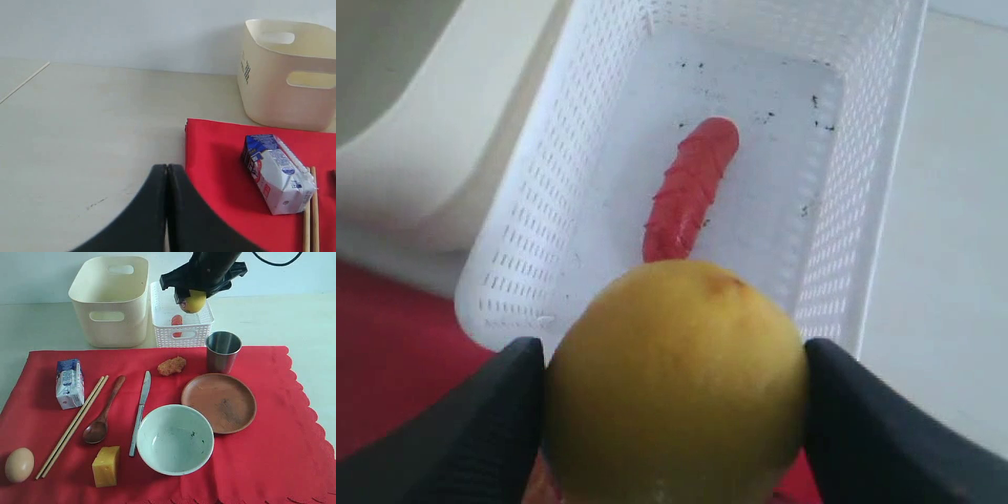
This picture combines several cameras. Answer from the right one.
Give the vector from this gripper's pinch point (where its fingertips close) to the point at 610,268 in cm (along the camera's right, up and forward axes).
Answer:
(-3.3, 1.4, 15.7)

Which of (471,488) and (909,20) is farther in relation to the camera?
(909,20)

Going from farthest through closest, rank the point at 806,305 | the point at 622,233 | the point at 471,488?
the point at 622,233, the point at 806,305, the point at 471,488

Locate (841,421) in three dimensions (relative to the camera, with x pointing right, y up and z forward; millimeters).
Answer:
(31, -34, 94)

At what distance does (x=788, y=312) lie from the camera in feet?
0.888

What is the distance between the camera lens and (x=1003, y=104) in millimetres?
302

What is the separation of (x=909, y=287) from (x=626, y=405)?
0.227m

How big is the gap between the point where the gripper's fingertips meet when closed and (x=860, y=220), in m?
0.125

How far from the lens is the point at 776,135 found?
0.294 metres

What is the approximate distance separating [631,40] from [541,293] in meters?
0.151

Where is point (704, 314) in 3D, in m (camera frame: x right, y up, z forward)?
(0.007, -0.016, 0.098)

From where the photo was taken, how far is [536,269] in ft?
0.799

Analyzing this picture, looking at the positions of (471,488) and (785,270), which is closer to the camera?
(471,488)

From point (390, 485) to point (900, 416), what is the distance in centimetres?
7.4

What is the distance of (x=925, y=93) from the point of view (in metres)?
0.305

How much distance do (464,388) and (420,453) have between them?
0.020m

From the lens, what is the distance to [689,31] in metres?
0.310

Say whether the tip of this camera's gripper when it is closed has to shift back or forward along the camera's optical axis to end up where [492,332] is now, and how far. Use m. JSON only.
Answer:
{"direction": "forward", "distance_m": 0.074}

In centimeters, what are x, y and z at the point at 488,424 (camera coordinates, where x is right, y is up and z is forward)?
(-3.0, -3.1, 8.5)

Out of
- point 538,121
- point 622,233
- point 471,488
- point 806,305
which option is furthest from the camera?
point 622,233

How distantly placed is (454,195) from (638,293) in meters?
0.140

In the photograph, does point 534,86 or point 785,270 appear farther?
point 785,270

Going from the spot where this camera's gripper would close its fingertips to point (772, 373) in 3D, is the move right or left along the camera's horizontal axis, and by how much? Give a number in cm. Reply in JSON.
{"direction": "right", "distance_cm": 1.8}

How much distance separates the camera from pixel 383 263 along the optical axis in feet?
0.919

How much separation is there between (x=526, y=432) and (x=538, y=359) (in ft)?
0.047

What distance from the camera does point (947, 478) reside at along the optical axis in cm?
6.6

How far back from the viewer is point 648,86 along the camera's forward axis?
30.4 cm
